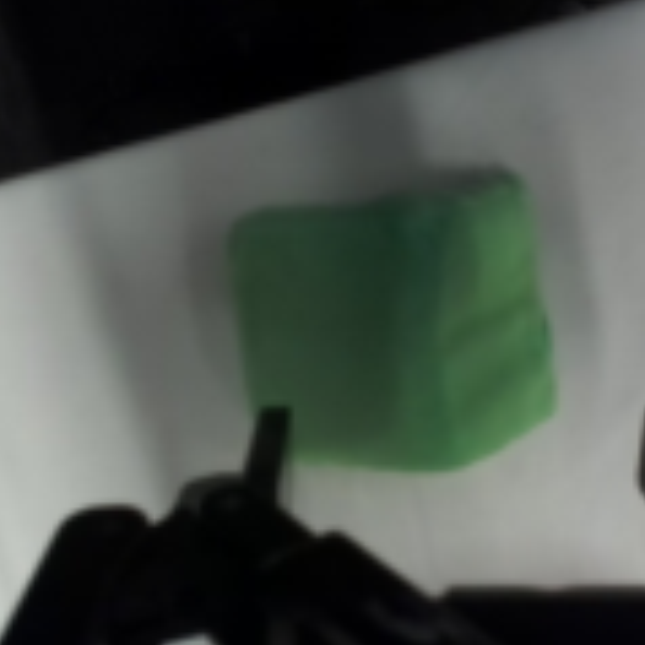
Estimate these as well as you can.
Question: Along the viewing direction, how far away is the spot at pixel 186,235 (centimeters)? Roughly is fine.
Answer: The distance from the camera to the spot at pixel 186,235 is 21 centimeters.

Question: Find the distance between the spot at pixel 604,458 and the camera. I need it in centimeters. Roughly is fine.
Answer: Along the camera's viewing axis, the spot at pixel 604,458 is 23 centimeters out.

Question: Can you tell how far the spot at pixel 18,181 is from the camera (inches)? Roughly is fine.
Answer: The estimated depth of the spot at pixel 18,181 from the camera is 8 inches.

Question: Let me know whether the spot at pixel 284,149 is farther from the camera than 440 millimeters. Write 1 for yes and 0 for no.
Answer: 0

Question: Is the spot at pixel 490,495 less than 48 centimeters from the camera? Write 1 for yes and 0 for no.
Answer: 1

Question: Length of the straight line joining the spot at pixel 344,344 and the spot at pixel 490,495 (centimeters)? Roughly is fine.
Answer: The straight-line distance between the spot at pixel 344,344 and the spot at pixel 490,495 is 8 centimeters.

